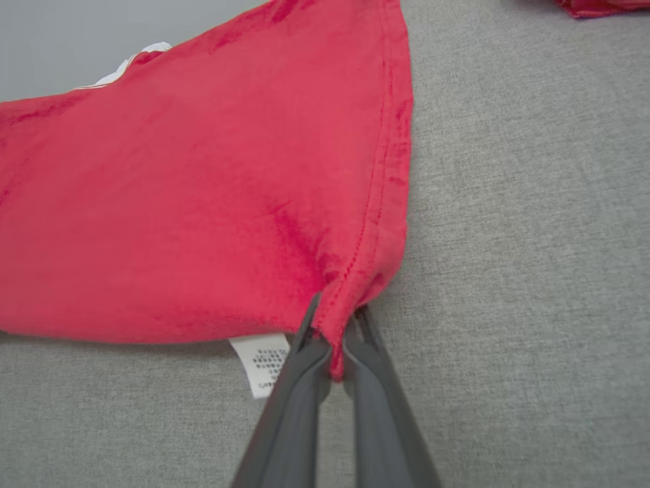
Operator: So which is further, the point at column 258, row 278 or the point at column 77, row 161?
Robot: It's the point at column 77, row 161.
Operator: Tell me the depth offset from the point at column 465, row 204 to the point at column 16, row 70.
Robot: 53.6 centimeters behind.
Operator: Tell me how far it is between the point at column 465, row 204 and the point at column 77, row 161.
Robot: approx 25.8 centimeters
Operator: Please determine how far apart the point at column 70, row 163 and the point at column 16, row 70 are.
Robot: It's about 70.4 centimeters.
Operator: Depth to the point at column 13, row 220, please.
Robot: Roughly 22.3 centimeters.
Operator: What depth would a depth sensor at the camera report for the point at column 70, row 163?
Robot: The depth is 23.9 centimeters.
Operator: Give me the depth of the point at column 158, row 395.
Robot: I'd say 14.4 centimeters.
